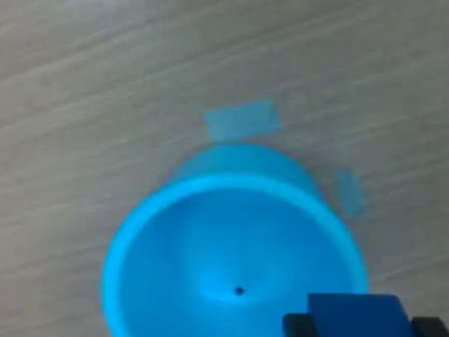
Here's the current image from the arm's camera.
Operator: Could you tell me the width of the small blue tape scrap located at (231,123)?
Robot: approximately 0.015 m
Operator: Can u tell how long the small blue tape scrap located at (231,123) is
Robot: approximately 0.033 m
